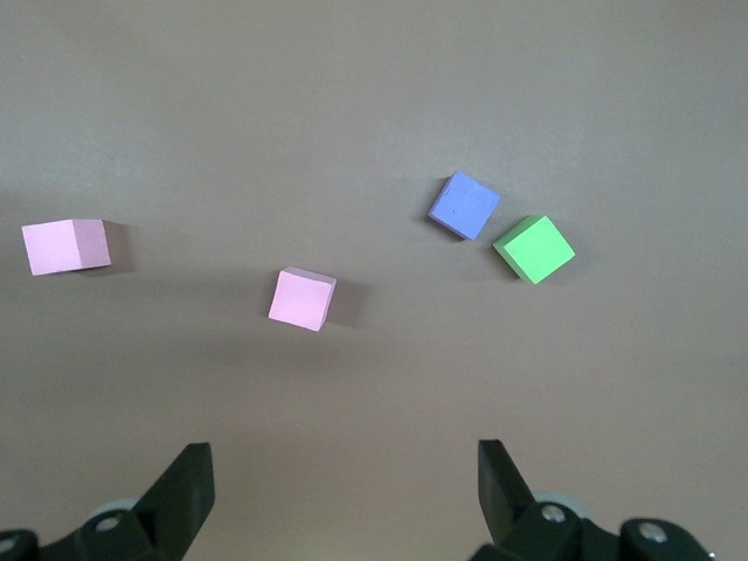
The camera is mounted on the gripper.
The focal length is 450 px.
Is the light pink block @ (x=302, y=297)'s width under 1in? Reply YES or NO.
NO
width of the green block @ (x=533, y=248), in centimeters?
7cm
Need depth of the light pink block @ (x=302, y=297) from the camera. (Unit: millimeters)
532mm
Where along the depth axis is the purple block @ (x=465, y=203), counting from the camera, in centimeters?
51cm
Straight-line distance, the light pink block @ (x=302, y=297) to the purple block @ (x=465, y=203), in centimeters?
22cm
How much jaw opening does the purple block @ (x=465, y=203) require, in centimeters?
6cm
